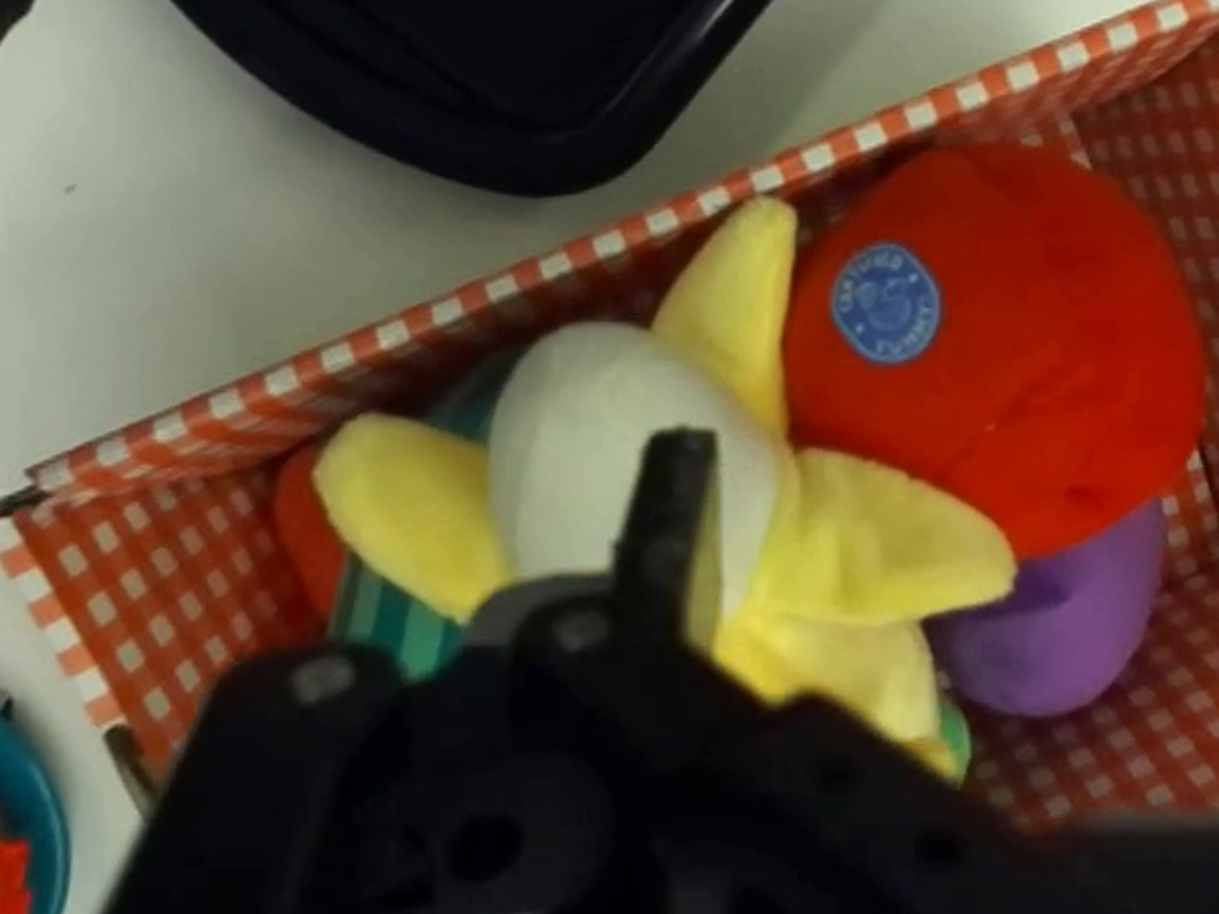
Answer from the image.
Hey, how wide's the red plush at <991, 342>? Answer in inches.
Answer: 3.1 inches
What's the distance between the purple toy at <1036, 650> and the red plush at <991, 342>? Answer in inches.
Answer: 4.0 inches
